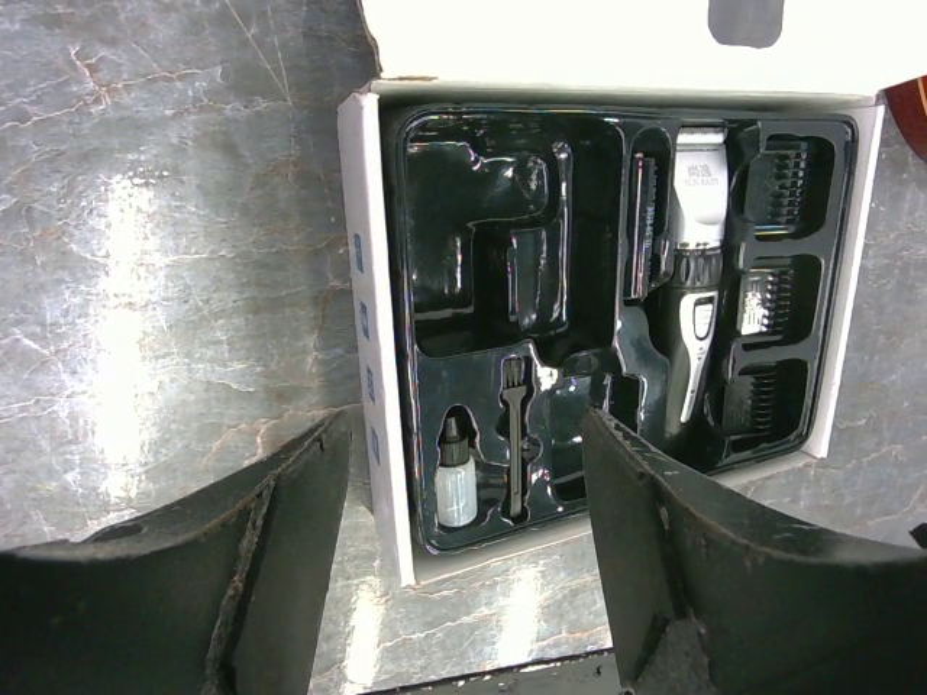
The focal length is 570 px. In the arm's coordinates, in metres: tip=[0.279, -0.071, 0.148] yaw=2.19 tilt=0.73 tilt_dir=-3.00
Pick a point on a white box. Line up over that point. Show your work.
White box: pixel (516, 49)
Where the gripper would land: (390, 352)
Error right in the image ≈ 0.050 m
Error up in the image ≈ 0.110 m
Image right, in the arm's axes = (cos(yaw), sin(yaw)) = (cos(2.19), sin(2.19)) = (-0.580, 0.814)
Image up, in the arm's axes = (-sin(yaw), cos(yaw)) = (-0.814, -0.580)
Move = error right × image right + error up × image up = 0.050 × (-0.580, 0.814) + 0.110 × (-0.814, -0.580) = (-0.119, -0.023) m
New position = tip + move = (0.279, -0.071) + (-0.119, -0.023) = (0.160, -0.094) m
Length of the move = √((-0.119)² + (-0.023)²) = 0.121 m
Lined up before moving (within 0.02 m)? 0.121 ≥ 0.02, so no
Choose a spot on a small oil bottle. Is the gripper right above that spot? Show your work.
Small oil bottle: pixel (455, 484)
Where the gripper would land: (390, 352)
Error right in the image ≈ 0.030 m
Error up in the image ≈ -0.068 m
Image right, in the arm's axes = (cos(yaw), sin(yaw)) = (cos(2.19), sin(2.19)) = (-0.580, 0.814)
Image up, in the arm's axes = (-sin(yaw), cos(yaw)) = (-0.814, -0.580)
Move = error right × image right + error up × image up = 0.030 × (-0.580, 0.814) + (-0.068) × (-0.814, -0.580) = (0.038, 0.064) m
New position = tip + move = (0.279, -0.071) + (0.038, 0.064) = (0.317, -0.007) m
Length of the move = √(0.038² + 0.064²) = 0.074 m
Lined up (within 0.02 m)? 0.074 ≥ 0.02, so no
